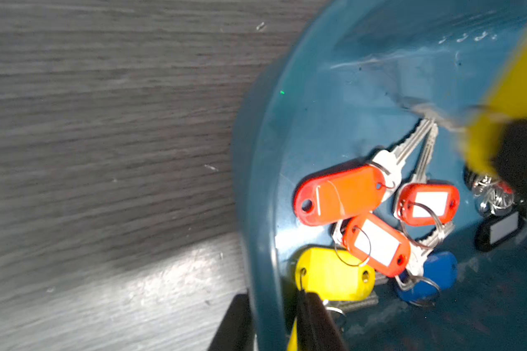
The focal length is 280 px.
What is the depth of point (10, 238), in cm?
9.0
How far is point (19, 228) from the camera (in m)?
0.09
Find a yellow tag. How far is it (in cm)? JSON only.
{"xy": [323, 275], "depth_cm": 12.7}
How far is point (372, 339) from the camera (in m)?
0.14
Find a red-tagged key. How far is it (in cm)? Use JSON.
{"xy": [340, 196], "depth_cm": 12.4}
